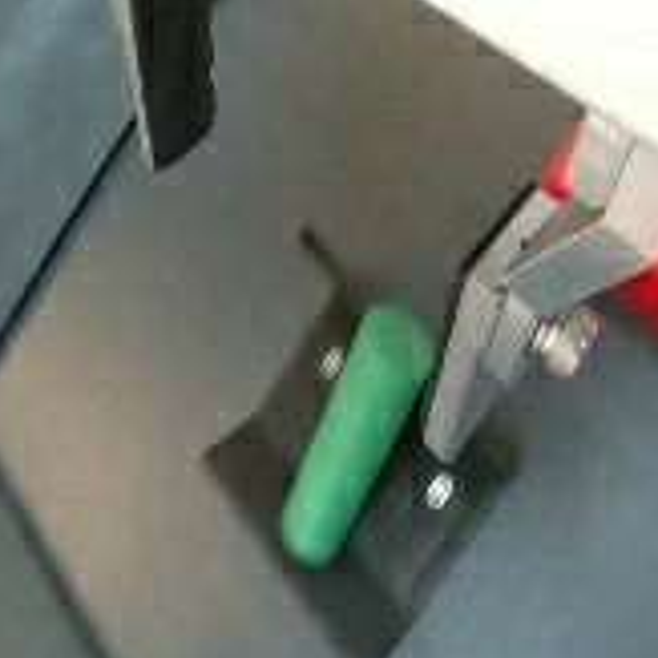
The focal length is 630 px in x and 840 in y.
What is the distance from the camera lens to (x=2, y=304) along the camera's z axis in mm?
412

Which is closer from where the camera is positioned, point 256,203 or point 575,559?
point 575,559

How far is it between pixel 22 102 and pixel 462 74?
26.9 cm

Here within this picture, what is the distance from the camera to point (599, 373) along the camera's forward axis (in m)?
0.32

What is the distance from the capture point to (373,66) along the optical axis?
0.38 meters

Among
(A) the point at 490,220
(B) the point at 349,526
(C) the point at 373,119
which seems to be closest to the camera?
(B) the point at 349,526

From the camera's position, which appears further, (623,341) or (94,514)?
(94,514)

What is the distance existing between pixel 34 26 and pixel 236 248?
0.16 m

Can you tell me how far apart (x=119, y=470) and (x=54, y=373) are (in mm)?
73

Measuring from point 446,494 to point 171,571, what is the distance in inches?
6.45

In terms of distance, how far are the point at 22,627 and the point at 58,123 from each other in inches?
9.38

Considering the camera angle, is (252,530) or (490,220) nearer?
(252,530)

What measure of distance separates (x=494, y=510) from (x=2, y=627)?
0.29m

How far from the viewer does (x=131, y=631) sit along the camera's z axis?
361mm

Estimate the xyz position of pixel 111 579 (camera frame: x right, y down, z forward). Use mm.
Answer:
(-134, 115, 370)

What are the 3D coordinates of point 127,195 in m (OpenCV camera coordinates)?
(-0.133, -0.066, 0.409)

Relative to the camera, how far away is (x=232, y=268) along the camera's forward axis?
1.250 ft

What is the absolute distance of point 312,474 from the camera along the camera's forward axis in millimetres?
293

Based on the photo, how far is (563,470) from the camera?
31.6 cm

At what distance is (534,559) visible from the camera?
313 millimetres

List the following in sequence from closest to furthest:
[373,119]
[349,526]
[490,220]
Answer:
[349,526], [490,220], [373,119]

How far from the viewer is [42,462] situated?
0.40m

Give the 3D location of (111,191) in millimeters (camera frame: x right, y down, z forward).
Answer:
(-146, -69, 414)
